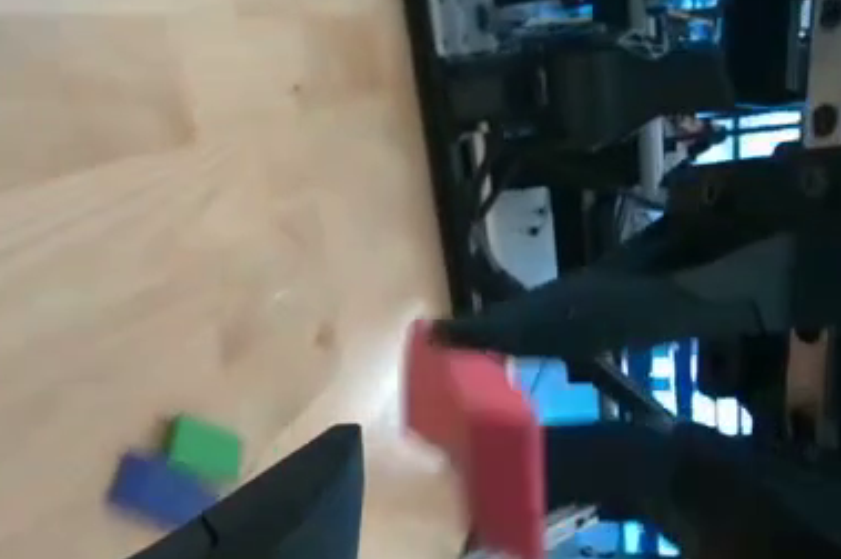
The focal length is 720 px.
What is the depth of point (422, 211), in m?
0.552
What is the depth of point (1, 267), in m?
0.208
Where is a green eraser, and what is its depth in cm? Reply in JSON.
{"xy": [207, 449], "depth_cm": 28.6}
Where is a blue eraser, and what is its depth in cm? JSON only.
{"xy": [156, 491], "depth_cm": 26.1}
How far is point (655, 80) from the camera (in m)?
0.503
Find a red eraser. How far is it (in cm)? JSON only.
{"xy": [467, 409], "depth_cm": 10.8}
